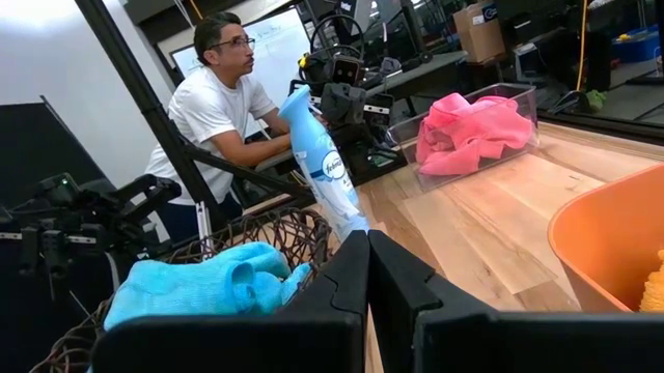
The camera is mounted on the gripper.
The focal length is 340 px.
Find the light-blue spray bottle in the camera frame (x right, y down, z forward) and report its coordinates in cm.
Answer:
(-3.2, -5.5, 47.0)
